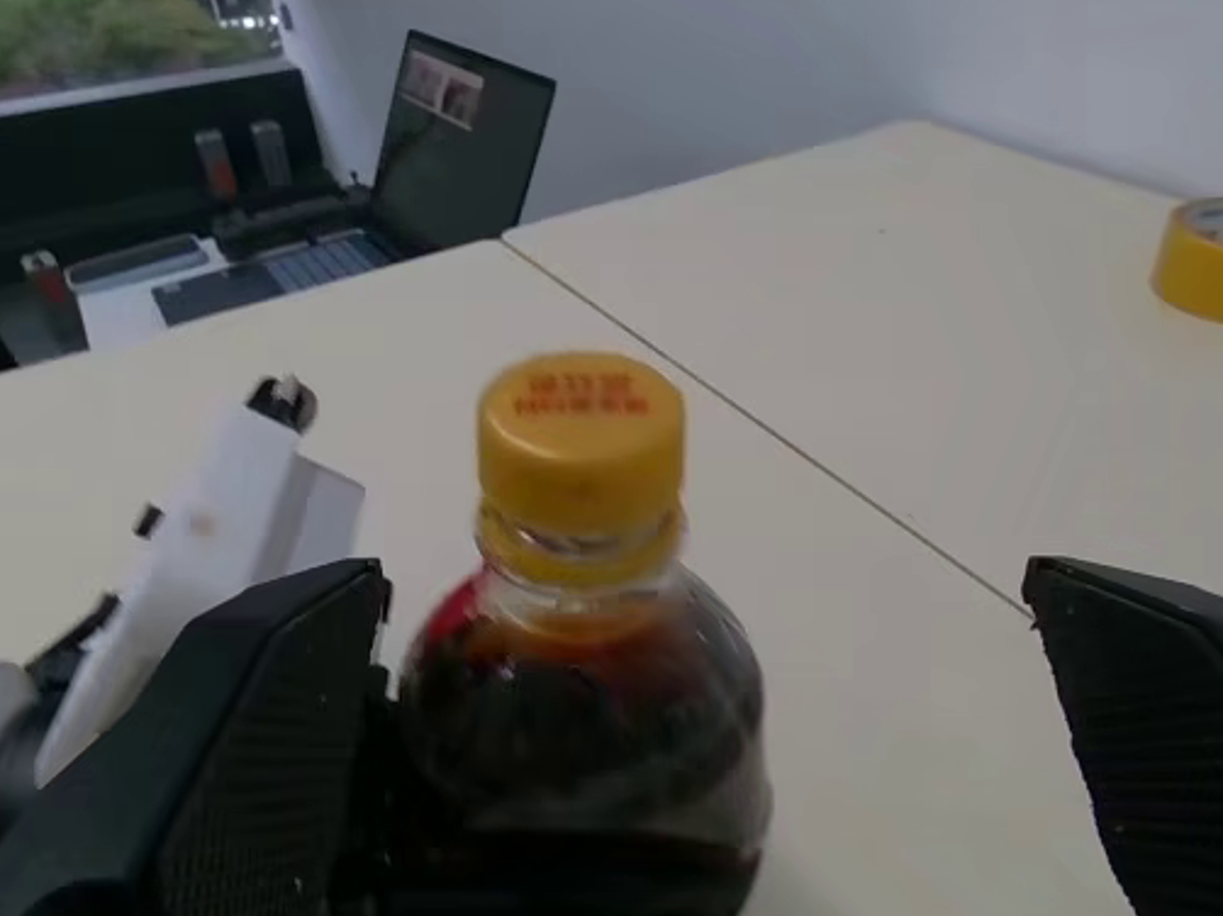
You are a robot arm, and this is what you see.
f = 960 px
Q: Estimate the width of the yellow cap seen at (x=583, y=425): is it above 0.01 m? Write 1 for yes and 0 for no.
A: 1
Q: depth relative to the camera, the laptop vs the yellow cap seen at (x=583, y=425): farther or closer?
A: farther
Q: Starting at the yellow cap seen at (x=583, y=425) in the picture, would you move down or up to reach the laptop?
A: up
